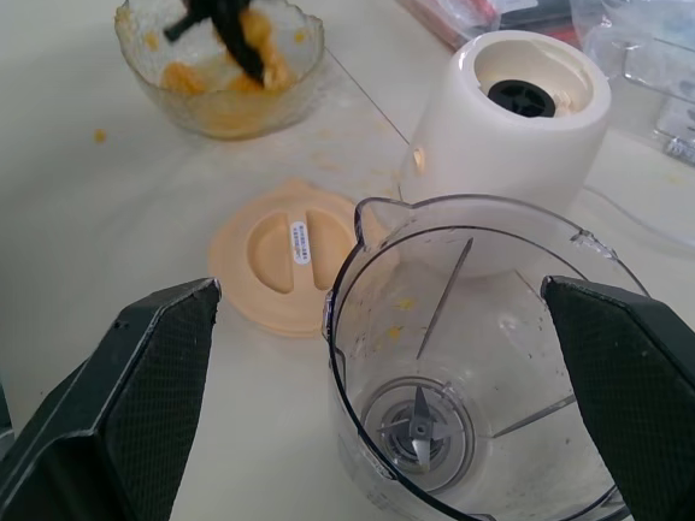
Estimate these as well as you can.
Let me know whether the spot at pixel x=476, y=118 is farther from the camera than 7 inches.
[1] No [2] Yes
[2] Yes
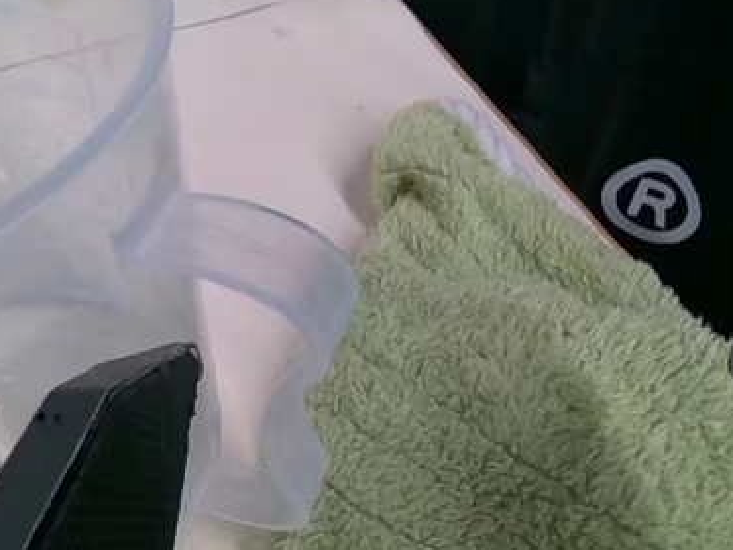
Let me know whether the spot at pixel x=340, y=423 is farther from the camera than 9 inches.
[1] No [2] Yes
[1] No
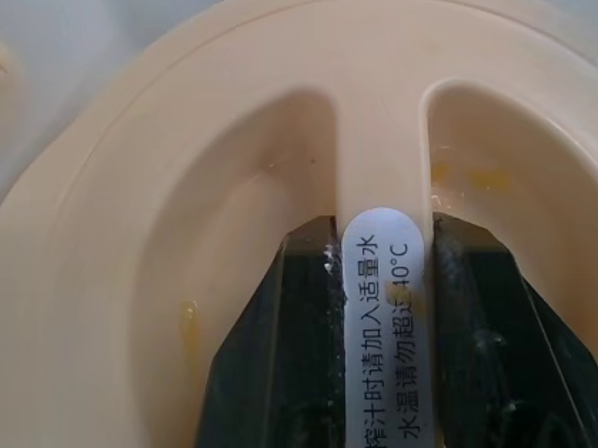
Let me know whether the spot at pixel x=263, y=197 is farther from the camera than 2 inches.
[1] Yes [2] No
[1] Yes
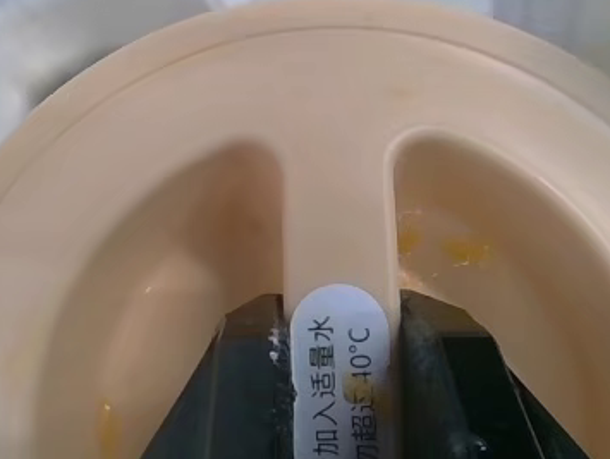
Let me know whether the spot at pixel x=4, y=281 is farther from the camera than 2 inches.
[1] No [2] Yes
[2] Yes
